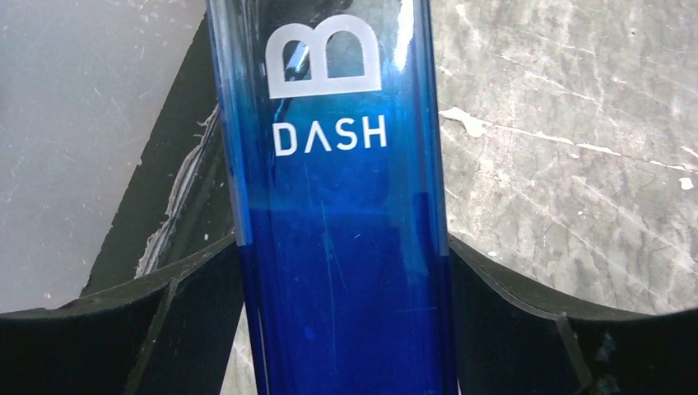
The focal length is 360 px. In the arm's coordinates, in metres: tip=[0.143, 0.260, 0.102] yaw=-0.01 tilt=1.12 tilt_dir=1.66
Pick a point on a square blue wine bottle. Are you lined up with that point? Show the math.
Square blue wine bottle: pixel (326, 61)
Spot straight below the gripper: (341, 240)
Error right in the picture ≈ 0.013 m (measured parallel to the ground, though from here the point appears left of the landing spot)
Error up in the picture ≈ 0.039 m
Picture right, in the arm's axes = (cos(yaw), sin(yaw)) = (cos(-0.01), sin(-0.01)) = (1.000, -0.010)
Picture up, in the arm's axes = (-sin(yaw), cos(yaw)) = (0.010, 1.000)
Move = error right × picture right + error up × picture up = 0.013 × (1.000, -0.010) + 0.039 × (0.010, 1.000) = (0.013, 0.039) m
Target = tip + move = (0.143, 0.260) + (0.013, 0.039) = (0.156, 0.299) m
Length of the move = √(0.013² + 0.039²) = 0.041 m
Lined up (within 0.02 m)? 0.041 ≥ 0.02, so no
